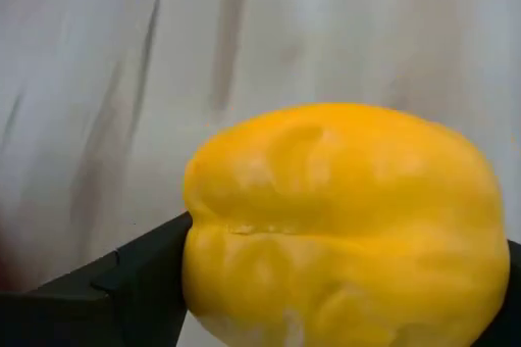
Quick sanity check: is the yellow fruit near (347, 251) closer than 9 cm to the end effector tips? Reply YES or NO. YES
